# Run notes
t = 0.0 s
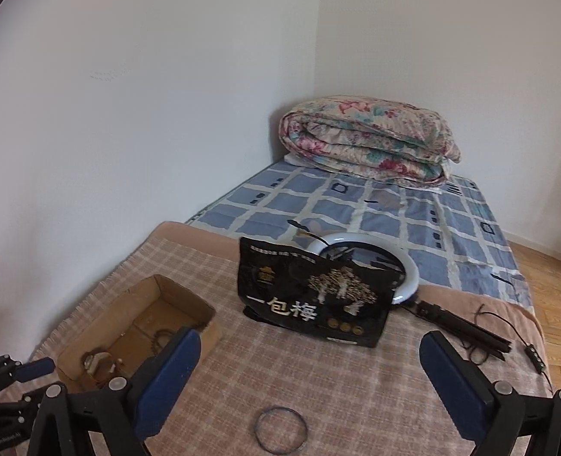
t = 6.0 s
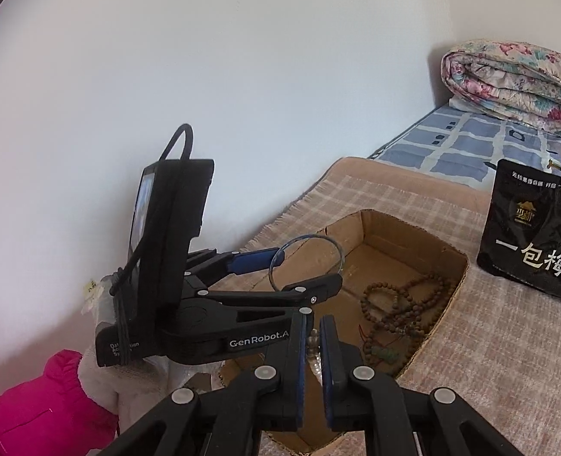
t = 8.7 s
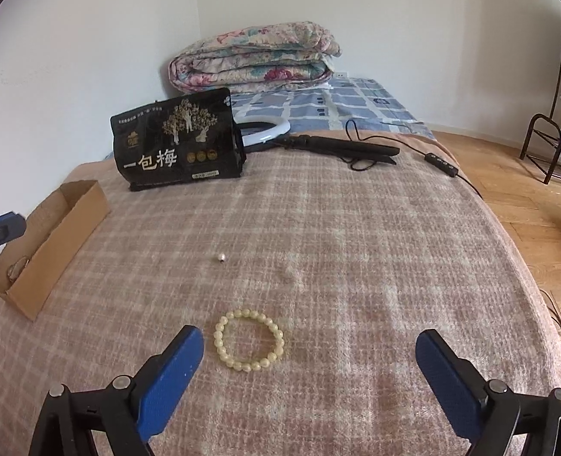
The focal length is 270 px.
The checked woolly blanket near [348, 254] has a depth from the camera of 272 mm.
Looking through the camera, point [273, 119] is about 633 mm away.
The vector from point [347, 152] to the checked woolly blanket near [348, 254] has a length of 244 mm.
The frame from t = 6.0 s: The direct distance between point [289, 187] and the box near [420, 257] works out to 289 mm.
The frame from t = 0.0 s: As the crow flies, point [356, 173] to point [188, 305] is 870 mm.
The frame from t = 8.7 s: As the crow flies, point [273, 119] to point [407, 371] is 616 mm.
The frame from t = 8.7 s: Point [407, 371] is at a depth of 170 mm.
